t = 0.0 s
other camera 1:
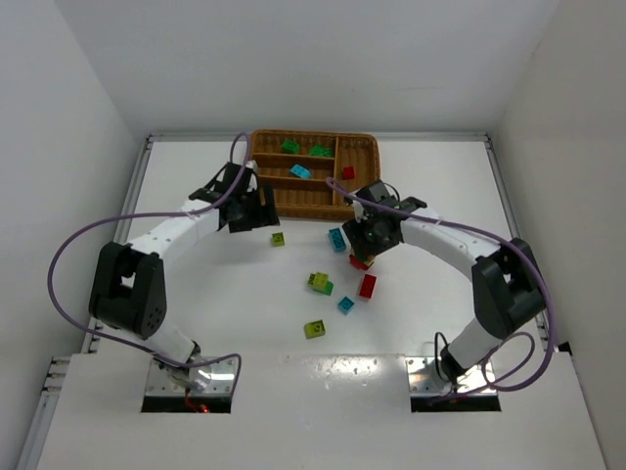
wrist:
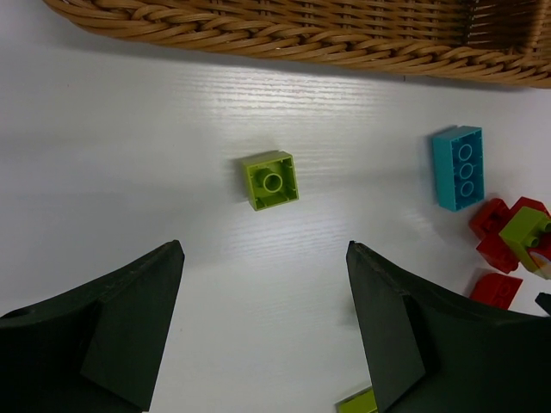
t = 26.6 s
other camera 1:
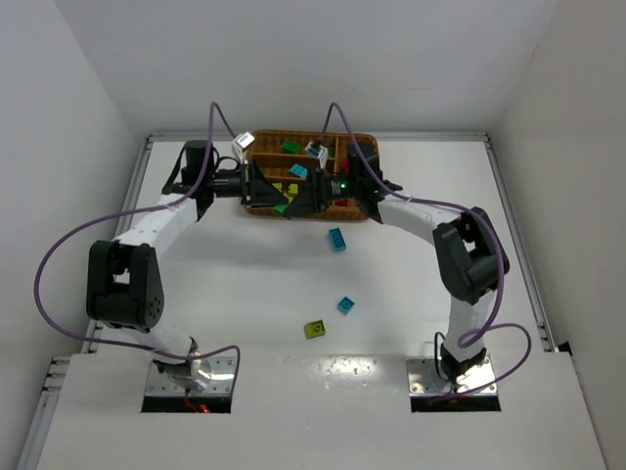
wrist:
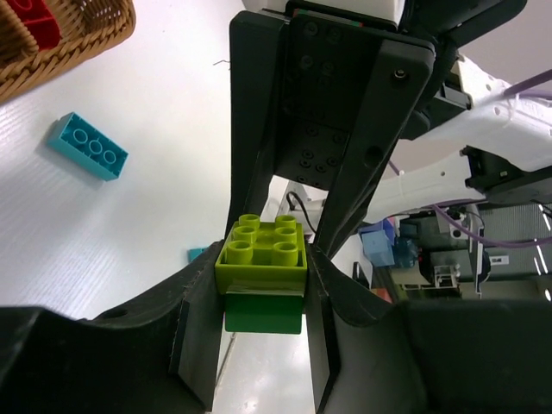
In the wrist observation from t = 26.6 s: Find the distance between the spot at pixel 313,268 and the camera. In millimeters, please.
About 112 mm.
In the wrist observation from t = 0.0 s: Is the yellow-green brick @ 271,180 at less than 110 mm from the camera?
No.
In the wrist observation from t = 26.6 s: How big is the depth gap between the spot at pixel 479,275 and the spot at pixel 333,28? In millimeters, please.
About 704 mm.
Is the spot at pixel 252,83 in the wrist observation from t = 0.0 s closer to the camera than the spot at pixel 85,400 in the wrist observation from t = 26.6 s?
No.
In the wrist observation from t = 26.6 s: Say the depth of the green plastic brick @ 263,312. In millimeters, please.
About 126 mm.
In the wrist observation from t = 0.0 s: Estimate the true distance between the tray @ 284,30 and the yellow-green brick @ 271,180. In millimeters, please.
About 95 mm.
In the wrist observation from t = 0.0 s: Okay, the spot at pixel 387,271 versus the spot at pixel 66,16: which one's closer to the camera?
The spot at pixel 387,271.
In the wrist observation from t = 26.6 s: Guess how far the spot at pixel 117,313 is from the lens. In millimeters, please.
About 73 mm.
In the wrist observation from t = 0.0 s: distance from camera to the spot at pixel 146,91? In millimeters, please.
About 201 mm.
